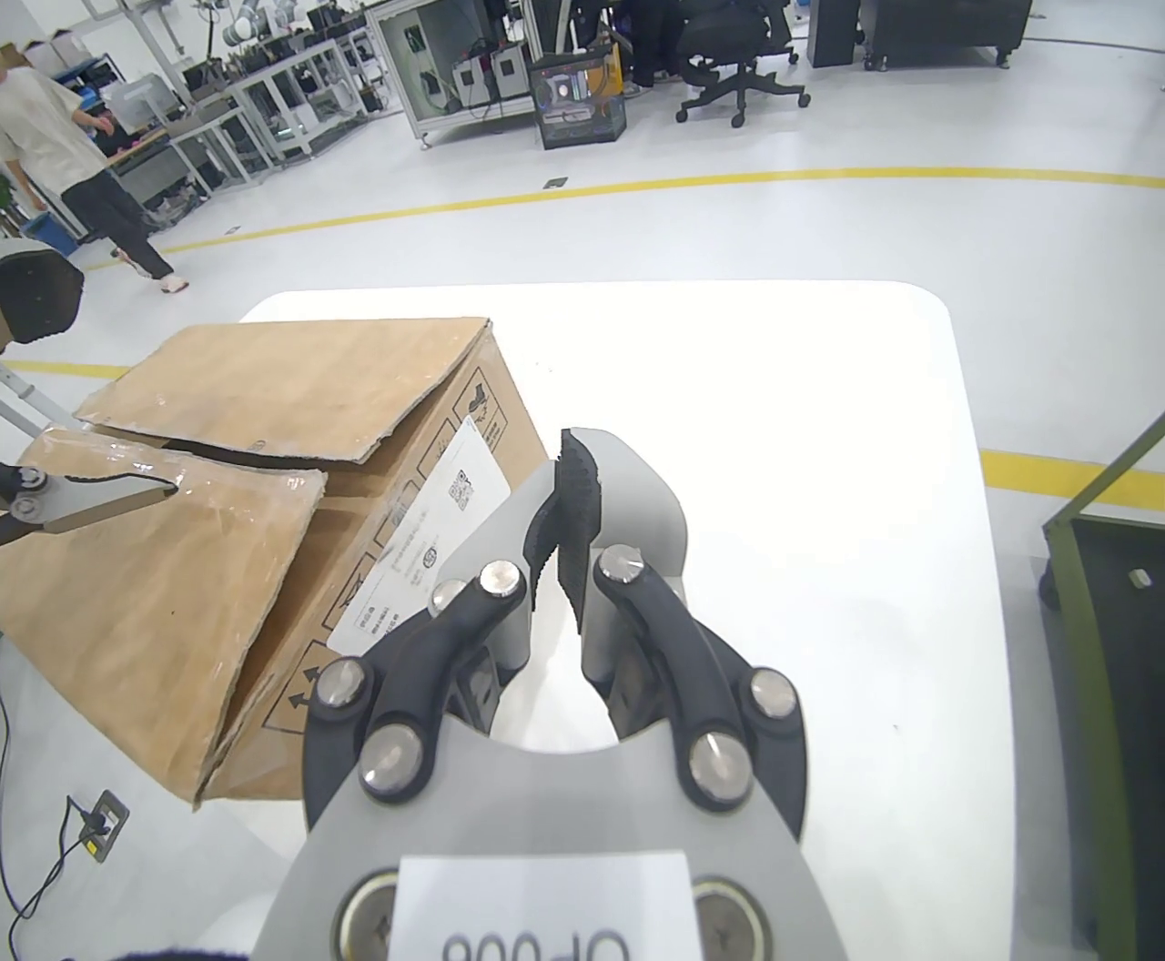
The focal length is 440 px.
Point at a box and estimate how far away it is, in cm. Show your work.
Pixel: (576, 91)
Opposite edges: (535, 105), (622, 90)
Span in the image = √((622 - 535)² + (105 - 90)²) = 88 px
Physical span ≈ 49.1 cm
Distance = focal length · physical span / span in the image = 440 · 49.1 / 88 = 245.5 cm
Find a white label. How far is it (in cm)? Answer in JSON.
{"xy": [596, 905], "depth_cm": 4.4}
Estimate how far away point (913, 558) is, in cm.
26.8
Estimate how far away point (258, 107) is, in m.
3.46
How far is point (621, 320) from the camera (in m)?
0.48
